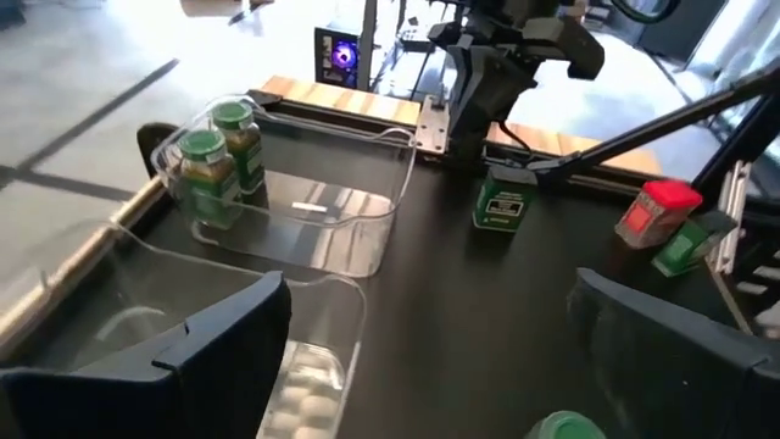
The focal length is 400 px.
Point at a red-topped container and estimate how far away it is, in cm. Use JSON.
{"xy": [667, 200], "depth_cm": 48.7}
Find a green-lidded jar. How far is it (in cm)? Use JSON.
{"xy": [212, 189], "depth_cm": 41.9}
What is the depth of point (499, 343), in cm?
40.5
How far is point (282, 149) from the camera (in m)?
0.597
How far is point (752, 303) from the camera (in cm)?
67.6
